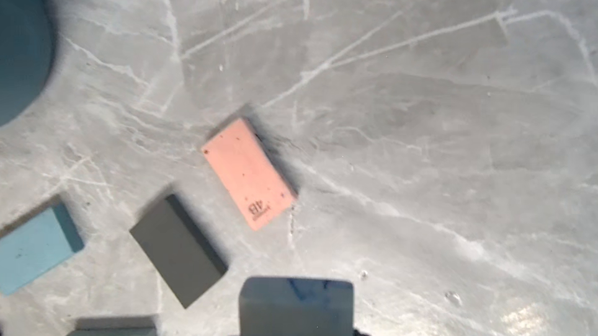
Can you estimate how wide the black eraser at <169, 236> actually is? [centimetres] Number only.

2.7

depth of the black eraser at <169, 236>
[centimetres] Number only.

19.7

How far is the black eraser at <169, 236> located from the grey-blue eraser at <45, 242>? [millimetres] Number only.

64

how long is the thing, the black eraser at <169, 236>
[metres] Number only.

0.045

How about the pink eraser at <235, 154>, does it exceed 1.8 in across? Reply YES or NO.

NO.

